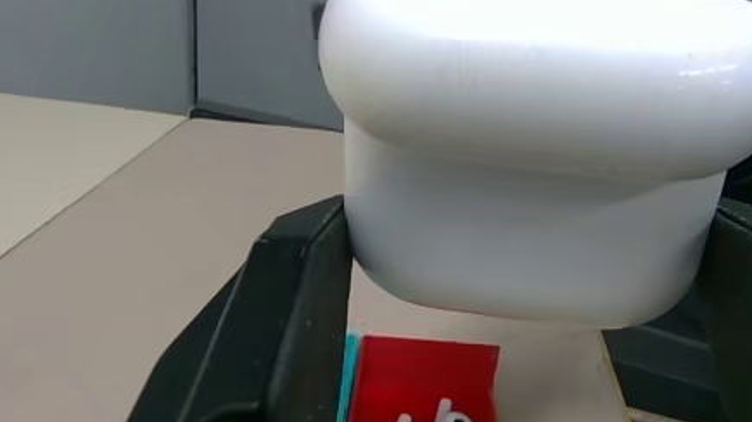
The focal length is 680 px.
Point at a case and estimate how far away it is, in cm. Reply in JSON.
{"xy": [554, 144], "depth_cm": 7.4}
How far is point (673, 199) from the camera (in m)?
0.08
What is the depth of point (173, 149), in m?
0.65
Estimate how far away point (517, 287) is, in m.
0.09
